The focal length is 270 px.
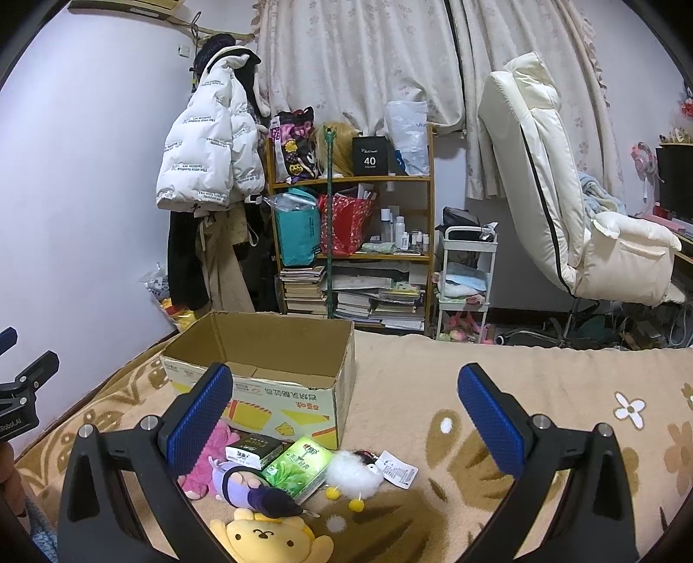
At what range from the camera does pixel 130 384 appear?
1.247 feet

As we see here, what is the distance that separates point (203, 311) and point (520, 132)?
141.6 centimetres

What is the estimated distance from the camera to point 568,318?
2.727 feet

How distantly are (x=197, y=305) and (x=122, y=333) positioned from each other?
438mm

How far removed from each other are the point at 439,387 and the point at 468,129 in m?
1.106

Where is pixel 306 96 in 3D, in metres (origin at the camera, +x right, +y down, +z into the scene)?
(-0.195, -0.942, 1.066)

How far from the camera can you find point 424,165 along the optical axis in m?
0.932

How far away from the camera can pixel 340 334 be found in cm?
38.8

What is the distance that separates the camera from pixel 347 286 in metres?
1.191

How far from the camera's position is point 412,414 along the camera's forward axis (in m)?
0.342

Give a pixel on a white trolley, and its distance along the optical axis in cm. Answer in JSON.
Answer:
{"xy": [465, 277], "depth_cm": 97.5}

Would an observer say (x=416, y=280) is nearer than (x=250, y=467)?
No

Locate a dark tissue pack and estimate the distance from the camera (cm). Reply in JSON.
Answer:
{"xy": [255, 451], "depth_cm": 24.5}

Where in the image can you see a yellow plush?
(268, 539)

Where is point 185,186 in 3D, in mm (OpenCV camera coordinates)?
(-538, -338, 735)

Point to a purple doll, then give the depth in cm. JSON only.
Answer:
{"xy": [247, 485], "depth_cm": 19.1}

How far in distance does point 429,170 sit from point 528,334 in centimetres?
91.3

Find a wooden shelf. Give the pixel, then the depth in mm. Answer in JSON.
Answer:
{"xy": [375, 256], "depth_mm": 1100}

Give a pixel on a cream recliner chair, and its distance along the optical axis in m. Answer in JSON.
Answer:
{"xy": [562, 208], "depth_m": 0.526}

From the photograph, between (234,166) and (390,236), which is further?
(390,236)

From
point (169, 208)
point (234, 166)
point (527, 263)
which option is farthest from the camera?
point (527, 263)

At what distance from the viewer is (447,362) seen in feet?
1.468

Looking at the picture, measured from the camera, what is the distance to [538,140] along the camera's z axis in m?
0.497
